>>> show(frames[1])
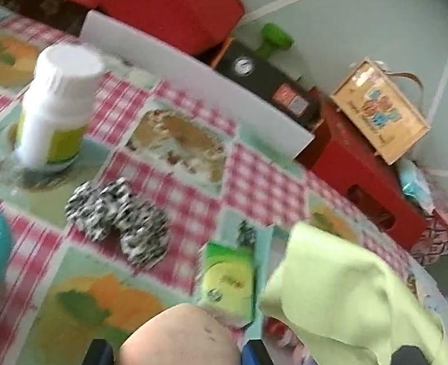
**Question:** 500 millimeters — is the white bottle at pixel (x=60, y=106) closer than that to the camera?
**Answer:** yes

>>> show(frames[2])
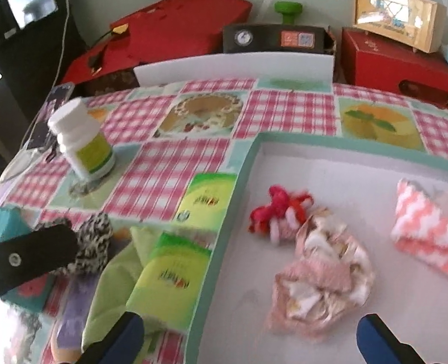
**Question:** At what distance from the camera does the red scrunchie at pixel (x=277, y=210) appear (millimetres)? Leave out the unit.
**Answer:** 193

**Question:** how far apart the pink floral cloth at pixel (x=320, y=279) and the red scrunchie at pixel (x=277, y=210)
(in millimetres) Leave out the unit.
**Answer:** 64

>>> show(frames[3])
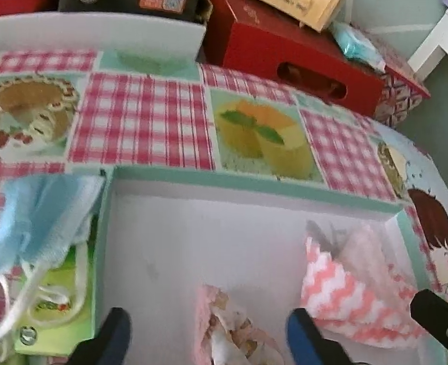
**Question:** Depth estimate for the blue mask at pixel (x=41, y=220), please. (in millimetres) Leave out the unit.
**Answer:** 135

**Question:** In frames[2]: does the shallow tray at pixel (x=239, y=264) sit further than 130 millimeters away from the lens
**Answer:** yes

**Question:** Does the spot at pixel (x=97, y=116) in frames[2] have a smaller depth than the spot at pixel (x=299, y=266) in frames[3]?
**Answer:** no

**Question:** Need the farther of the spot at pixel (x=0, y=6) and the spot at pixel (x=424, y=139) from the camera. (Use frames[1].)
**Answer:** spot at pixel (x=424, y=139)

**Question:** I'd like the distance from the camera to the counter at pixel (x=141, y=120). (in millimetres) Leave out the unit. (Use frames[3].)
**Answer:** 259

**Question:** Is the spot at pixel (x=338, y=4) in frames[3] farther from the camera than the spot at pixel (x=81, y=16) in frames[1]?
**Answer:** no

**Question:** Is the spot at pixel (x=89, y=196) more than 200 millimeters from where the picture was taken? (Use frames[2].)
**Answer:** yes

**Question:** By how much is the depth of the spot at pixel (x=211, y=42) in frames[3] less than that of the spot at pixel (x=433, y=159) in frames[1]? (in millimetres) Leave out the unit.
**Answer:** 406

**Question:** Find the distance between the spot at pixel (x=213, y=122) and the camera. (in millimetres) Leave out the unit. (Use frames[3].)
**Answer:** 288

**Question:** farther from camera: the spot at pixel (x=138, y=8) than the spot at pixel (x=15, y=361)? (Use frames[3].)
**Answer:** yes

